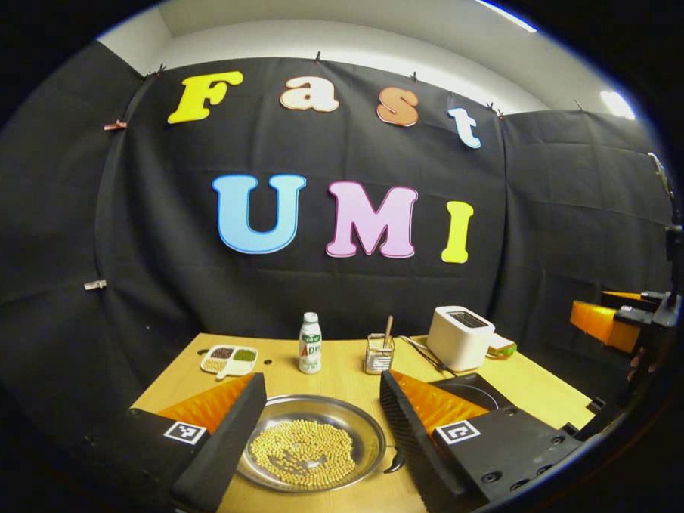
Guess how far point [368, 152] is from the lens.
~88.0 cm
Find the depth of the small bottle.
~59.5 cm
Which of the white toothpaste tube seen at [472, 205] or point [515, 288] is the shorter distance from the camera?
Not in frame
How distant is the wooden table seen at [338, 366] from point [212, 412]?
~65.5 cm
Based on this photo, what's the distance between point [266, 340] and point [157, 263]?
~52.1 cm
